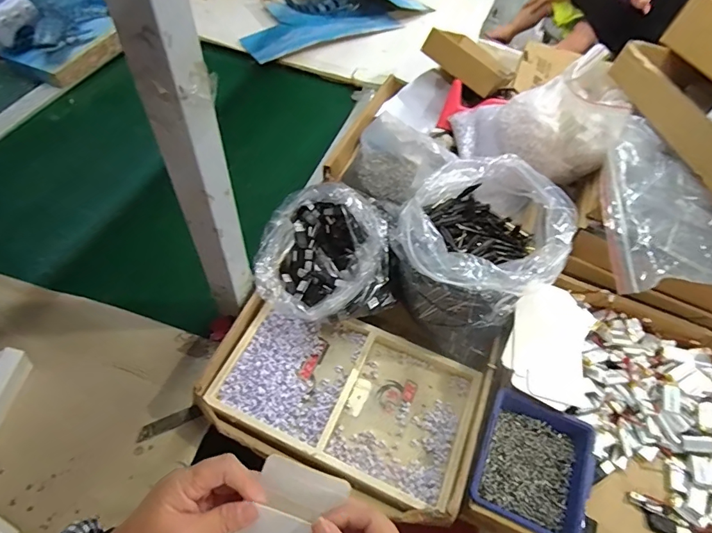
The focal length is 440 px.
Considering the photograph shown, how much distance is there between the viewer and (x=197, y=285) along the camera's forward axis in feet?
2.390

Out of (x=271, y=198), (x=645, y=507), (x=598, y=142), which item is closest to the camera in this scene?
(x=645, y=507)

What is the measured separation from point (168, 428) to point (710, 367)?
738 millimetres

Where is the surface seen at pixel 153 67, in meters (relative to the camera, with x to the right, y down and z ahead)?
(-0.150, -0.148, 0.326)

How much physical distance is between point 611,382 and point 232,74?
39.00 inches

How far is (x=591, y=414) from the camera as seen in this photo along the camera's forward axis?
1.871 ft

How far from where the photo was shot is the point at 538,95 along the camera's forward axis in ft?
2.458

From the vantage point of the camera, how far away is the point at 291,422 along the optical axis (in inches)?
22.44

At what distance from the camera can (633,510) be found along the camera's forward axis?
54.7 centimetres

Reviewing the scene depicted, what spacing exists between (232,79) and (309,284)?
643 mm

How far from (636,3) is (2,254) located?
145.4 cm

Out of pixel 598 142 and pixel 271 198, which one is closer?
pixel 598 142

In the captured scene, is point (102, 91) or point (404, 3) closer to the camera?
point (102, 91)

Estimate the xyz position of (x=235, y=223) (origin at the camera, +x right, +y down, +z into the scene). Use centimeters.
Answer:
(-13.9, -5.0, 50.8)

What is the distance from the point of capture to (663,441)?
58.4 cm

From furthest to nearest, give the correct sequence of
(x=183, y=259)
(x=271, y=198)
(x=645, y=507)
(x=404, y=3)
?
(x=404, y=3) > (x=271, y=198) > (x=183, y=259) > (x=645, y=507)

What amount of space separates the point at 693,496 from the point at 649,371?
155mm

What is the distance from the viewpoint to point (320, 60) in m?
1.089

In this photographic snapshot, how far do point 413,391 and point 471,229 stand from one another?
25.0 centimetres

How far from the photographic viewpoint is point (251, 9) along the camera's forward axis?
3.961ft

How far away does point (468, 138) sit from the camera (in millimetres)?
840

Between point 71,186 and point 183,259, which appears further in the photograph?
point 71,186

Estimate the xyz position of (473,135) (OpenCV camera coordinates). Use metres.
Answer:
(0.223, -0.247, 0.831)
